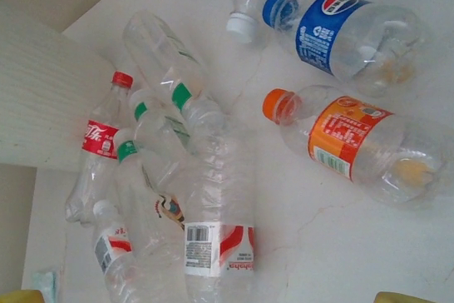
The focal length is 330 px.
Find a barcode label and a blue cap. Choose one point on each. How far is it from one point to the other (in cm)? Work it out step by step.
Barcode label: pixel (333, 162), depth ≈ 24.1 cm
Blue cap: pixel (270, 8), depth ≈ 31.9 cm
Difference across the image ≈ 16.1 cm
Depth difference = 31.9 − 24.1 = 7.8 cm
Straight-line distance = √(difference across the image² + depth difference²) = √(16.1² + 7.8²) = 17.9 cm
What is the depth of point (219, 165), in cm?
31.0
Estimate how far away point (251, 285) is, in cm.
32.6
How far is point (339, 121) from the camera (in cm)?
23.4
